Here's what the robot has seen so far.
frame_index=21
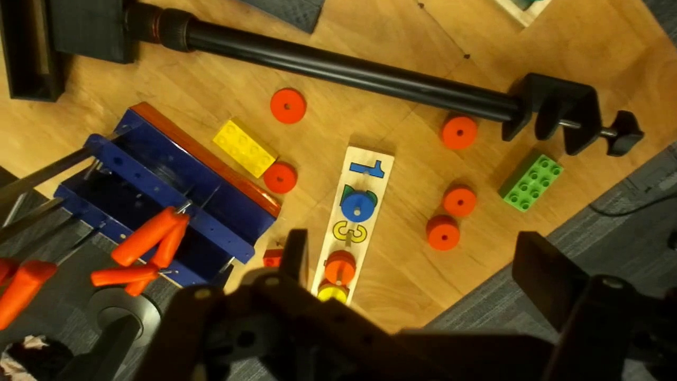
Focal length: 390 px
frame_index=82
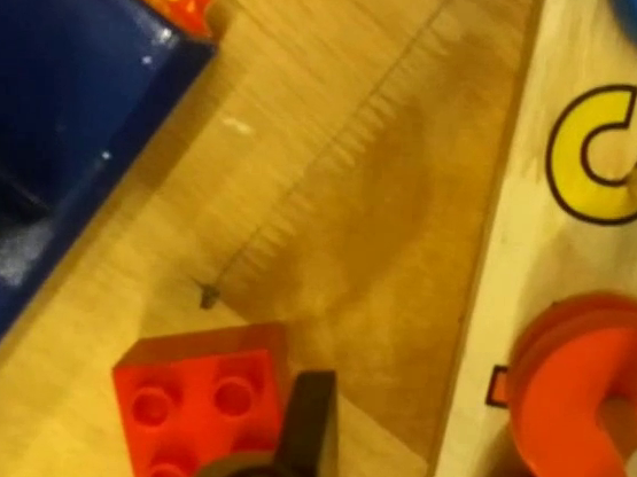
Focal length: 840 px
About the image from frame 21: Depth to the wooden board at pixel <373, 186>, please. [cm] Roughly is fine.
44 cm.
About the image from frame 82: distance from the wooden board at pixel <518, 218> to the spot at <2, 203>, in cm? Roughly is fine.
9 cm.
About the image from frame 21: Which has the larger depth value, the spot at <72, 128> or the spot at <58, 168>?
The spot at <72, 128>.
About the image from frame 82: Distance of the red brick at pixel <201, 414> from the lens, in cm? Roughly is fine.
17 cm.
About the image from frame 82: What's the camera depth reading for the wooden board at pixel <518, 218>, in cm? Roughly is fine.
16 cm.
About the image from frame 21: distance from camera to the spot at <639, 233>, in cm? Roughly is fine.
144 cm.
